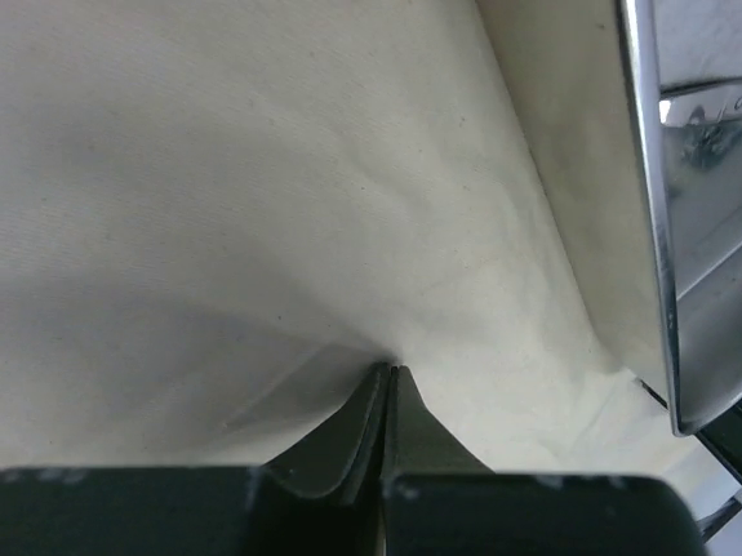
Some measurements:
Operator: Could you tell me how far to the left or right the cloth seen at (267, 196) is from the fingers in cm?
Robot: 2.2 cm left
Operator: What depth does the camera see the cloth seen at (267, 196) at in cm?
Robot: 9.6 cm
